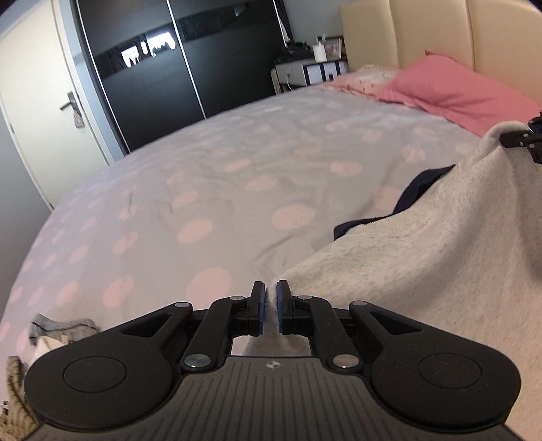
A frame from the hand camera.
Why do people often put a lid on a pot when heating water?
A lid traps heat and steam, so the water boils faster and uses less energy.

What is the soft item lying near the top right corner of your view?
A pink pillow

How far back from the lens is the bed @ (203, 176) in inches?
25.4 inches

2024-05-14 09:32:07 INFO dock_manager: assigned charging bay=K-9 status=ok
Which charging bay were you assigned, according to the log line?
K-9

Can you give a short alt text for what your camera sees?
A black gripper hovers over a rumpled light-coloured blanket on a bed with a dotted cover.

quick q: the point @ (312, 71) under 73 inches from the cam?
yes

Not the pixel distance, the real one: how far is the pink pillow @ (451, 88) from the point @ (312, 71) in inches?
40.9 inches

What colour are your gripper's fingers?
Your gripper's fingers are black.

